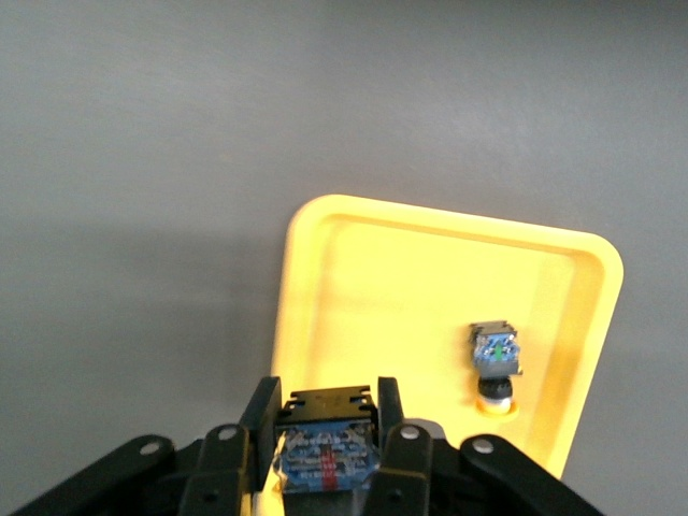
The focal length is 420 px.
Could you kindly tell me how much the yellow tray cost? I'm sorry, but the photo can't show what the yellow tray cost.
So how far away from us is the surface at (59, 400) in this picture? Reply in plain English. Relative to the camera, the surface at (59, 400) sits at a depth of 0.399 m.
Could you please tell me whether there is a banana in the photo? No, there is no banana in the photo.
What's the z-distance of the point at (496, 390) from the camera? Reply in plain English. Along the camera's viewing axis, the point at (496, 390) is 0.351 m out.
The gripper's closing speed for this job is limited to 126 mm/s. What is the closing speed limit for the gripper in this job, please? 126 mm/s
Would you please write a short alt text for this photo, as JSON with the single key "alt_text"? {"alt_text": "A black gripper holds a small part with a blue face above a yellow tray on a grey surface, with another small part resting in the tray."}
